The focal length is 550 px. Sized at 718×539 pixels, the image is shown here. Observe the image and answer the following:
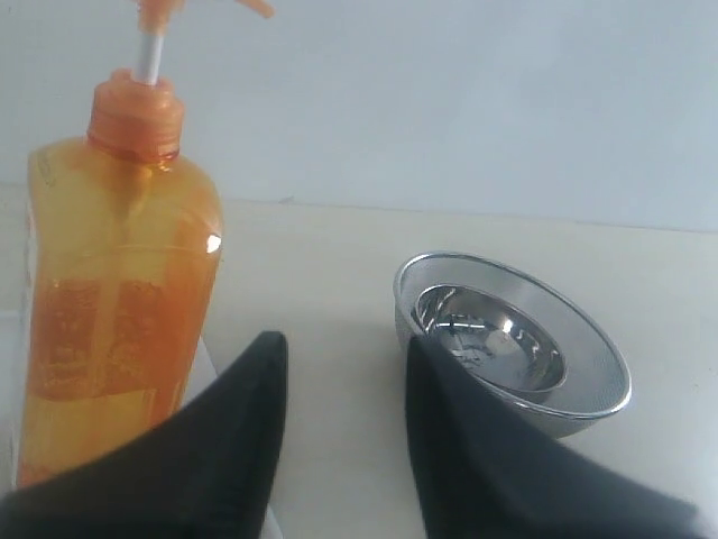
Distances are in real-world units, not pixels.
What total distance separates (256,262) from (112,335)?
1.165 ft

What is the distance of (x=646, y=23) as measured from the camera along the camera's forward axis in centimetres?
77.8

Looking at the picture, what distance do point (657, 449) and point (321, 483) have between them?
1.110 feet

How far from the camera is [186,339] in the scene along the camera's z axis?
0.871ft

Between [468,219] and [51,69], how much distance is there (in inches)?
23.76

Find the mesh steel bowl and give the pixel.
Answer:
(583, 376)

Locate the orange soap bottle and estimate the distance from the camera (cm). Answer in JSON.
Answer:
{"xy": [117, 293], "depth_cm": 23.5}

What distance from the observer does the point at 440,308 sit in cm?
52.7

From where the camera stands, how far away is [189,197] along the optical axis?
24.7cm

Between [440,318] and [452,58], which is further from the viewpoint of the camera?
[452,58]

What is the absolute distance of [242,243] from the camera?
0.627 m

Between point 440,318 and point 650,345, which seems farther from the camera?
point 650,345

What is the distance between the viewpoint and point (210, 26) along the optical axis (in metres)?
0.572

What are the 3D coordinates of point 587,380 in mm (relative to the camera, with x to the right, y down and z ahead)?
(202, 119, 488)

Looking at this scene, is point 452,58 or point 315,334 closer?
point 315,334

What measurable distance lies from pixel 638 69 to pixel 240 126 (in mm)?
592

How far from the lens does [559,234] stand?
94.8cm

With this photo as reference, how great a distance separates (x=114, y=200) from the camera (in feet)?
0.748

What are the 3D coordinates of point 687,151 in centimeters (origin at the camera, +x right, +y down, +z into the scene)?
(58.2, -16.4, 98.3)
